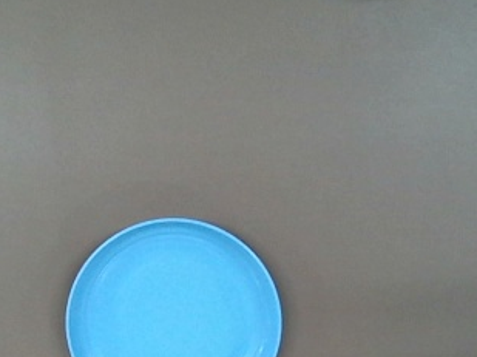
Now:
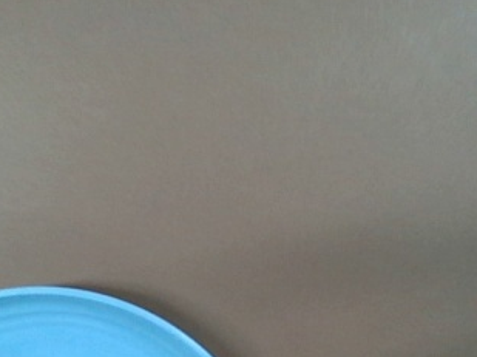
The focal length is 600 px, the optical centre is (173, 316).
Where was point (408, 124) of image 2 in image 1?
[363, 164]
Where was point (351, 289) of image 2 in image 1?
[328, 241]
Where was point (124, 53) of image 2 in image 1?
[233, 117]
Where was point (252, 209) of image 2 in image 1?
[285, 197]
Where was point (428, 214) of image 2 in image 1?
[369, 208]
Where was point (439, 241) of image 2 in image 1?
[373, 222]
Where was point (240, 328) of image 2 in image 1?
[272, 254]
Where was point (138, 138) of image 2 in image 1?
[234, 157]
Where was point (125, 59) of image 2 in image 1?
[233, 120]
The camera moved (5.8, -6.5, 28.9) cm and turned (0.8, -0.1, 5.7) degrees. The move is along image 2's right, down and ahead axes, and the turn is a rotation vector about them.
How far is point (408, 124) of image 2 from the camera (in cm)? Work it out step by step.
In image 1: (363, 164)
Lens distortion: small
Corrected for the turn = (363, 164) rotated by (-0.8, 0.1, -5.7) degrees = (348, 155)
Parallax in x = 348 − 408 = -60 px
Pixels from centre = 348 − 173 = 175 px
Depth = (focal length × move right − pixels from centre × move ahead) ÷ parallax = (600 × 5.8 − 175 × 28.9) ÷ (-60) = (3480 − 5057.5) ÷ (-60) = -1577.5 ÷ (-60) = 26.3 cm
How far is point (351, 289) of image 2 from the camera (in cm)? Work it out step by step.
In image 1: (328, 241)
Lens distortion: small
Corrected for the turn = (328, 241) rotated by (-0.8, 0.1, -5.7) degrees = (321, 234)
Parallax in y = 234 − 289 = -55 px
Pixels from centre = 234 − 316 = -82 px
Depth = (focal length × move down − pixels from centre × move ahead) ÷ parallax = (600 × (-6.5) − (-82) × 28.9) ÷ (-55) = (-3900 − (-2369.8)) ÷ (-55) = -1530.2 ÷ (-55) = 27.8 cm
